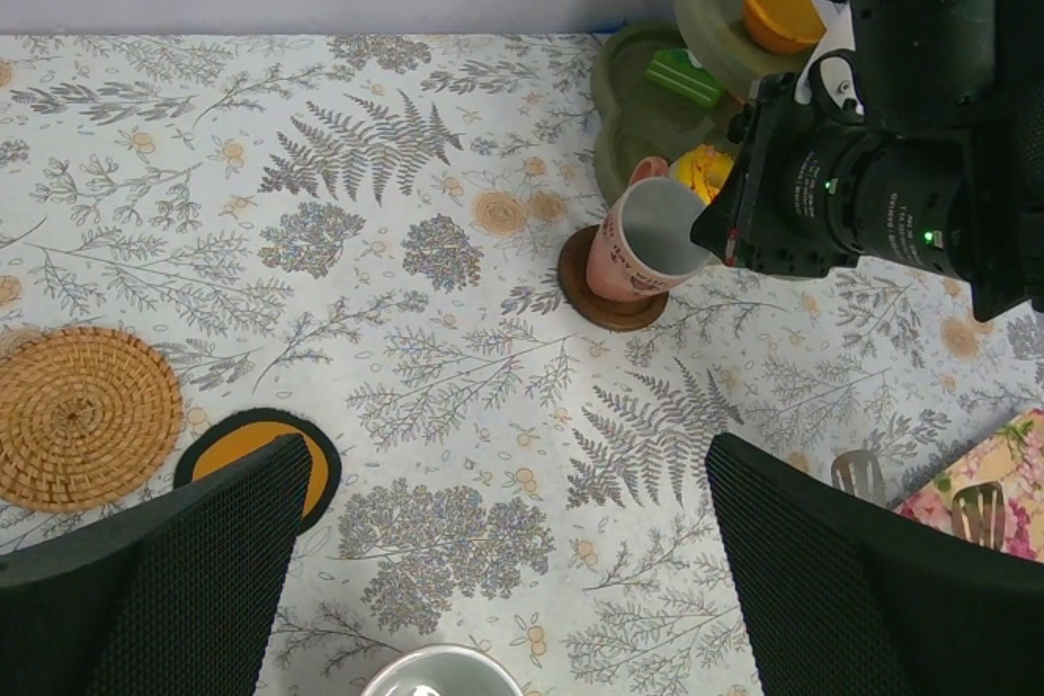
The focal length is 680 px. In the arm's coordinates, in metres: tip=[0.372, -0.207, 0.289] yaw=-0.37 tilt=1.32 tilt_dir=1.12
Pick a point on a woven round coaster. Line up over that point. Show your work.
Woven round coaster: pixel (71, 411)
Spot straight below the gripper: (381, 583)
Gap right in the picture ~ -0.179 m
Gap up in the picture ~ 0.084 m
Picture right, in the arm's axes = (cos(yaw), sin(yaw)) = (cos(-0.37), sin(-0.37)) = (0.932, -0.362)
Picture up, in the arm's axes = (-sin(yaw), cos(yaw)) = (0.362, 0.932)
Move = gap right * picture right + gap up * picture up = -0.179 * (0.932, -0.362) + 0.084 * (0.362, 0.932) = (-0.136, 0.143) m
Target = tip + move = (0.372, -0.207) + (-0.136, 0.143) = (0.236, -0.064) m
Length of the move = sqrt((-0.136)**2 + 0.143**2) = 0.197 m
Lined up before moving (within 0.02 m)? 0.197 >= 0.02, so no
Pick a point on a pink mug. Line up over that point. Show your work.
Pink mug: pixel (643, 262)
Spot straight below the gripper: (381, 583)
Gap right in the picture ~ 0.153 m
Gap up in the picture ~ 0.208 m
Picture right, in the arm's axes = (cos(yaw), sin(yaw)) = (cos(-0.37), sin(-0.37)) = (0.932, -0.362)
Picture up, in the arm's axes = (-sin(yaw), cos(yaw)) = (0.362, 0.932)
Move = gap right * picture right + gap up * picture up = 0.153 * (0.932, -0.362) + 0.208 * (0.362, 0.932) = (0.218, 0.138) m
Target = tip + move = (0.372, -0.207) + (0.218, 0.138) = (0.590, -0.069) m
Length of the move = sqrt(0.218**2 + 0.138**2) = 0.258 m
Lined up before moving (within 0.02 m)? 0.258 >= 0.02, so no
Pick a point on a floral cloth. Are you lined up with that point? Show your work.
Floral cloth: pixel (298, 204)
Spot straight below the gripper: (381, 583)
Gap right in the picture ~ -0.079 m
Gap up in the picture ~ 0.248 m
Picture right, in the arm's axes = (cos(yaw), sin(yaw)) = (cos(-0.37), sin(-0.37)) = (0.932, -0.362)
Picture up, in the arm's axes = (-sin(yaw), cos(yaw)) = (0.362, 0.932)
Move = gap right * picture right + gap up * picture up = -0.079 * (0.932, -0.362) + 0.248 * (0.362, 0.932) = (0.016, 0.260) m
Target = tip + move = (0.372, -0.207) + (0.016, 0.260) = (0.388, 0.053) m
Length of the move = sqrt(0.016**2 + 0.260**2) = 0.260 m
Lined up (within 0.02 m)? 0.260 >= 0.02, so no
